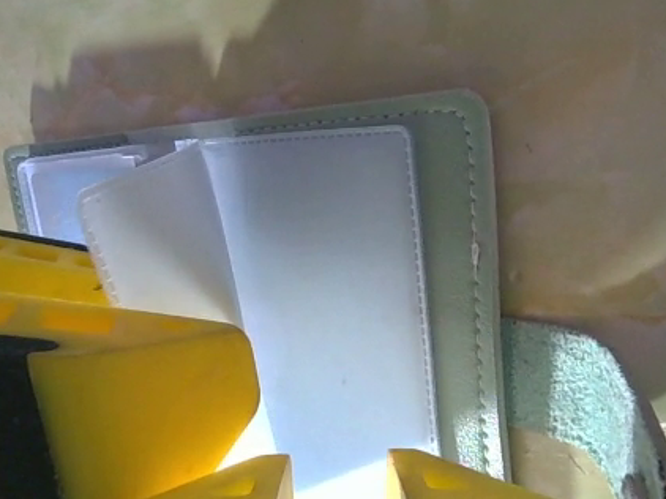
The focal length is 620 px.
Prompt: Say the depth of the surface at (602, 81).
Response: 0.096 m.

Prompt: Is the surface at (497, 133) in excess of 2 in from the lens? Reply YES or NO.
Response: YES

